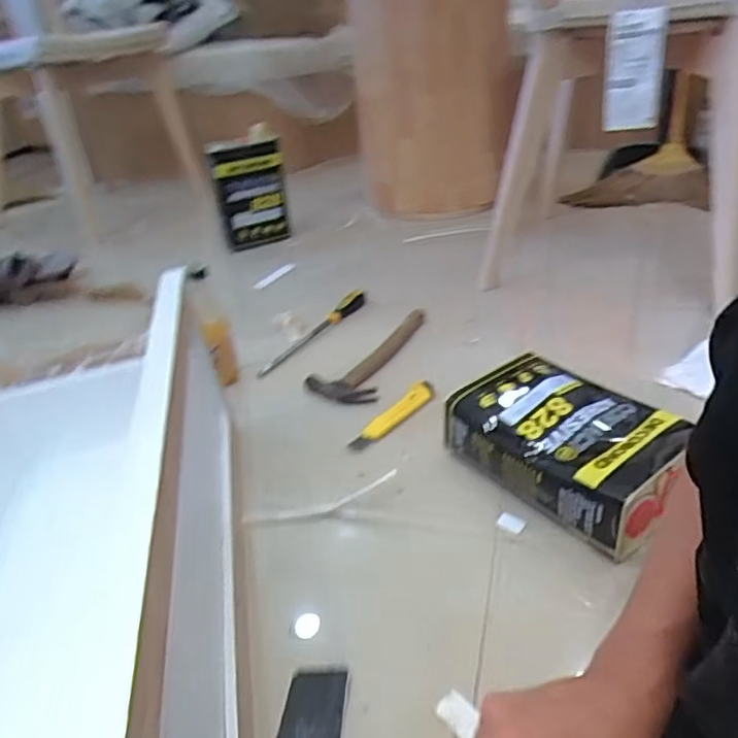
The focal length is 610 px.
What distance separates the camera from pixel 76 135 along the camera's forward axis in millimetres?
2119

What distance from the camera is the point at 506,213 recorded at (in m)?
1.362

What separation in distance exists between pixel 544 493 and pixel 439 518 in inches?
4.66

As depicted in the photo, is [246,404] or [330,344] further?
[330,344]

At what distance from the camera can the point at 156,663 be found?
0.332 metres

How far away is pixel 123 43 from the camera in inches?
73.26

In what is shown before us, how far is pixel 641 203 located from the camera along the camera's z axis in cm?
153.5

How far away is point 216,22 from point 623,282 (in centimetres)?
151.3

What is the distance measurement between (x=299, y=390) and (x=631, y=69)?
2.329ft

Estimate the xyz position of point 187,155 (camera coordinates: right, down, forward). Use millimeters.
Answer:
(-599, -704, 2009)

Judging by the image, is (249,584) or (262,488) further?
(262,488)

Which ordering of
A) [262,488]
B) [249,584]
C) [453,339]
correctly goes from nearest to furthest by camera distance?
1. [249,584]
2. [262,488]
3. [453,339]

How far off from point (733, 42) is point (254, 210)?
993 mm

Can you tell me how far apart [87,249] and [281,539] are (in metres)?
1.602

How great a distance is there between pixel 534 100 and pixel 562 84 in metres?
0.053

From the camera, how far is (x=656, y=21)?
889mm

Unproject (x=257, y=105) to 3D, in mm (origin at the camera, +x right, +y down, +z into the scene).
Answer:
(-367, -865, 2004)

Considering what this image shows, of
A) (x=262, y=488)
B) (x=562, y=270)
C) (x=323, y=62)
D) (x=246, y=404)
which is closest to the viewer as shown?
(x=262, y=488)

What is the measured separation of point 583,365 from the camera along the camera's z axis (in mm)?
1381

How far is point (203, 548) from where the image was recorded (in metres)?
0.614

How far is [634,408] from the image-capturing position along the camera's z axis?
0.686 meters

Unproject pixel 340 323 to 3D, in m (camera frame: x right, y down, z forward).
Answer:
(-0.052, -0.084, 1.115)

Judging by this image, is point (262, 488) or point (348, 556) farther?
point (262, 488)
